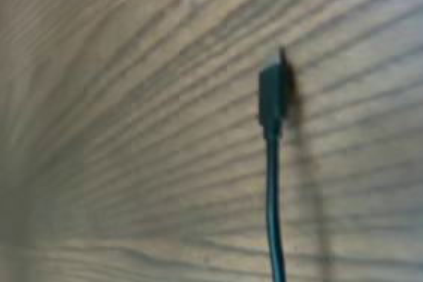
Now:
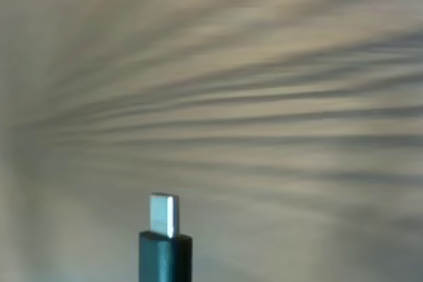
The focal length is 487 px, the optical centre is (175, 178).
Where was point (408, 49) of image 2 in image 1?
out of view
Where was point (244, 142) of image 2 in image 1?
[219, 89]
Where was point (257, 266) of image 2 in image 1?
[249, 185]
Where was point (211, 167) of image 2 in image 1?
[197, 124]
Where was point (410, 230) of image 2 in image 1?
[345, 86]
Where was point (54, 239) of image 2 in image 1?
out of view
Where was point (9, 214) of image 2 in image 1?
out of view
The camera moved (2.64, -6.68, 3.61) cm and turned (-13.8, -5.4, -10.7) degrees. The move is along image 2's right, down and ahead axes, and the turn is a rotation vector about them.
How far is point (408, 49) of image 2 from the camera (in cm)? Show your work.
In image 1: out of view, so can't triangulate
Depth ≈ 9.8 cm
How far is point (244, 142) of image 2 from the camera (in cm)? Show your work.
In image 1: (219, 89)
Lens distortion: small
Without the rotation = (219, 89) rotated by (13.8, 5.4, 10.7) degrees = (300, -27)
Parallax in y = -27 − 142 = -169 px
Pixels from centre = -27 − 178 = -205 px
Depth = (focal length × move down − pixels from centre × move ahead) ÷ parallax = (487 × (-6.68) − (-205) × 3.61) ÷ (-169) = (-3253.16 − (-740.05)) ÷ (-169) = -2513.11 ÷ (-169) = 14.9 cm
